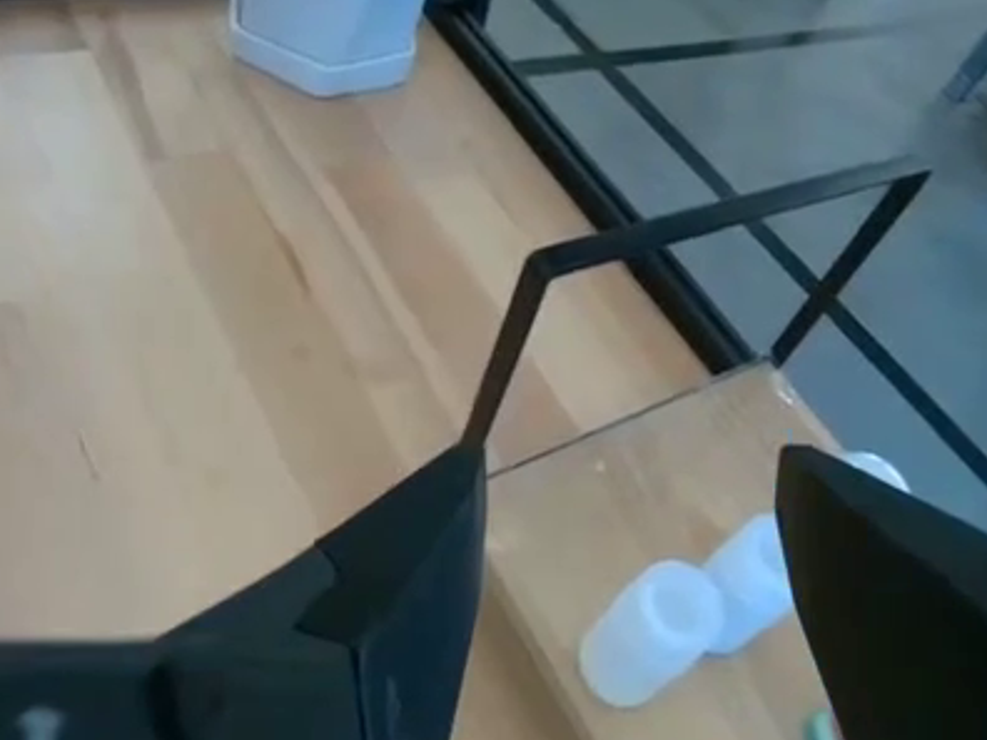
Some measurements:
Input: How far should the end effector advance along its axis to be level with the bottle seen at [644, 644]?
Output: about 11.8 cm
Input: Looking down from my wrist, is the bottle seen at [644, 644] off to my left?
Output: no
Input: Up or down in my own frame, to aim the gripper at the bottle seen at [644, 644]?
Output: down
